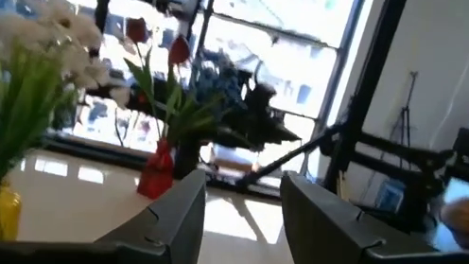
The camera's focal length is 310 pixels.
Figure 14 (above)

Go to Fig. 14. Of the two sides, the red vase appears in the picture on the left.
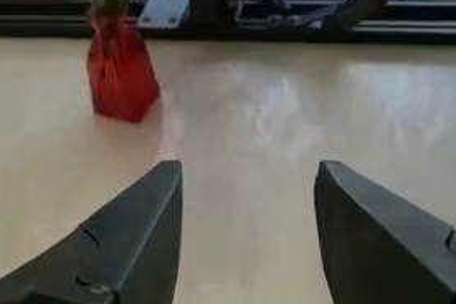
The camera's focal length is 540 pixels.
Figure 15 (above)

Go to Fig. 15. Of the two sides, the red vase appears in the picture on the left.
